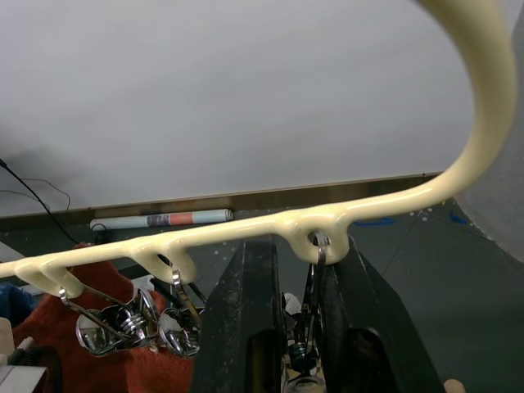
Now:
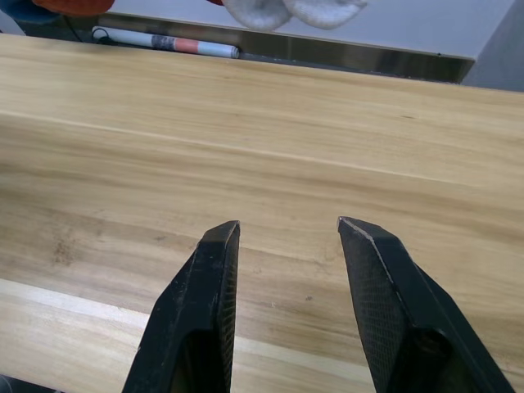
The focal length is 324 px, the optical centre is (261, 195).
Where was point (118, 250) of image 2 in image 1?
out of view
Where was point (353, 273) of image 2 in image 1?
on the gripper
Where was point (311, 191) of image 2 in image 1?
out of view
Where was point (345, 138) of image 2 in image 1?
out of view
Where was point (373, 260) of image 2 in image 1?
on the gripper
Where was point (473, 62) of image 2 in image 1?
hidden
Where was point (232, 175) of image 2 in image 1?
out of view
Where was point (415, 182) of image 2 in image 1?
out of view
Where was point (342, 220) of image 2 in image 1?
on the gripper
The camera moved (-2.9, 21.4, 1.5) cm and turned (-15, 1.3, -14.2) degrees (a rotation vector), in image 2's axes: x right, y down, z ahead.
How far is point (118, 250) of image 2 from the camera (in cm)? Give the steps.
In image 1: out of view, so can't triangulate
Depth ≈ 20.2 cm
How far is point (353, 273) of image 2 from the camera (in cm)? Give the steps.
In image 1: it moves with the camera, so can't triangulate
Depth ≈ 9.0 cm
